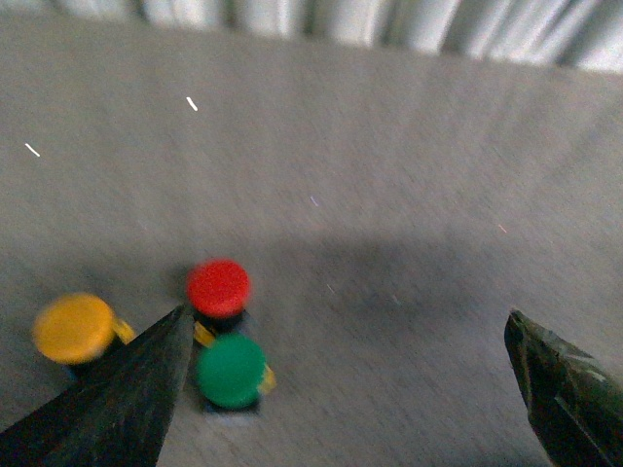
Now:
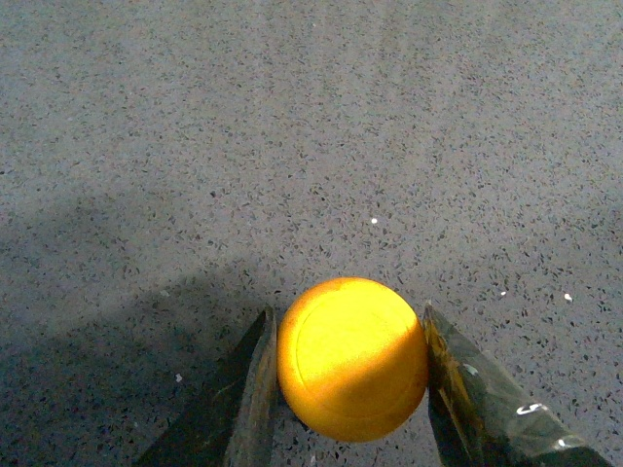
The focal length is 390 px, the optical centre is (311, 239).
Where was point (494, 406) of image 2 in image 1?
on the gripper
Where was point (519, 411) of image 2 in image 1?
on the gripper
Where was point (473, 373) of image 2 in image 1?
on the gripper
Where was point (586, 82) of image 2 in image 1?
out of view
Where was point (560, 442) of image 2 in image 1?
on the gripper
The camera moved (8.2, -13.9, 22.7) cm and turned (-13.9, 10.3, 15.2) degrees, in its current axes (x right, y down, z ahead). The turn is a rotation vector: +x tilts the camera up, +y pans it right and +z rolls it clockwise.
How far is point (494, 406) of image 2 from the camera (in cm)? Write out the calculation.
In image 1: it moves with the camera, so can't triangulate
Depth ≈ 6.6 cm
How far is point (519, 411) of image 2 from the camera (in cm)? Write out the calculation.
In image 1: it moves with the camera, so can't triangulate
Depth ≈ 6.4 cm
